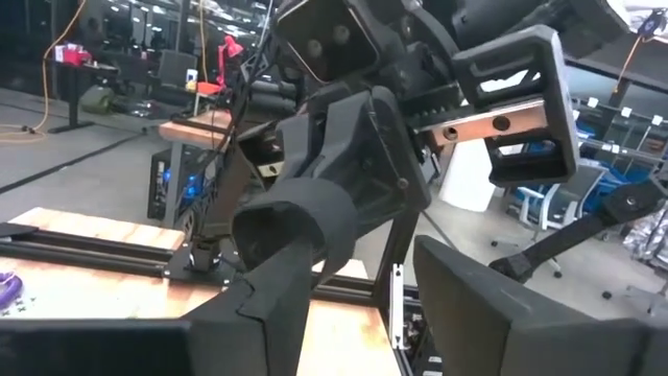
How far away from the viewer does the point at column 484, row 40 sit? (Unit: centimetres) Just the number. 18.3
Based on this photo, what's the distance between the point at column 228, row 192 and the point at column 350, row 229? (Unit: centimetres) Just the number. 44.8
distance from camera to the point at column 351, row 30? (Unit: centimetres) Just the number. 16.3
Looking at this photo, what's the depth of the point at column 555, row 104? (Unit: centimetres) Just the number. 12.2
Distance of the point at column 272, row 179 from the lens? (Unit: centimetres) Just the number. 23.8
